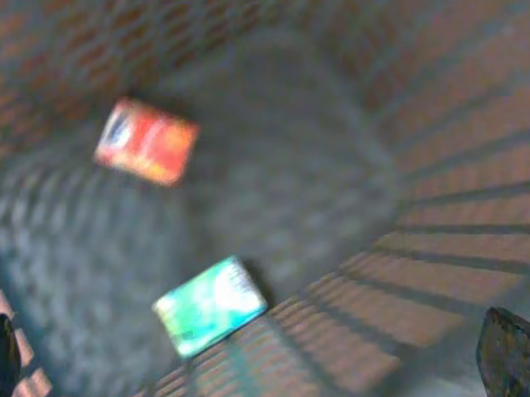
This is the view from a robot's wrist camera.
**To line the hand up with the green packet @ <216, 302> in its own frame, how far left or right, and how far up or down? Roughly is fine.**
3 centimetres left, 19 centimetres down

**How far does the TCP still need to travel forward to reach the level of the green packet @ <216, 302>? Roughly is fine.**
23 centimetres

